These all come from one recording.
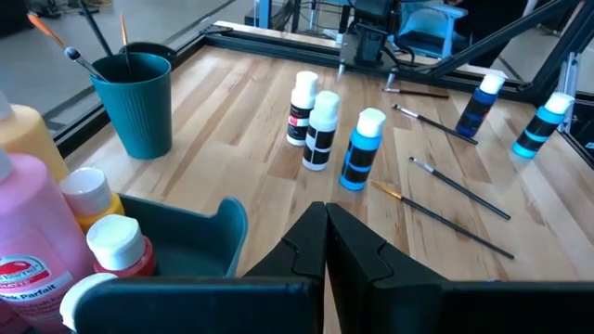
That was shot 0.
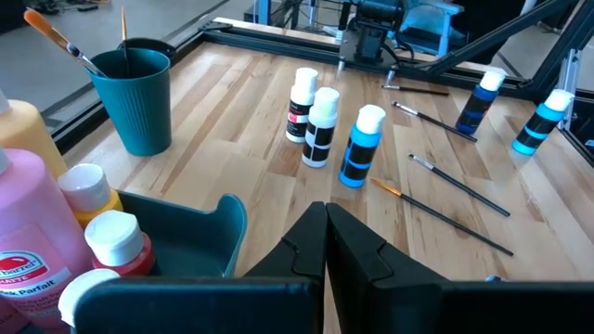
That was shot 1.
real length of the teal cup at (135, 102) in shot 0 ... 11.8 cm.
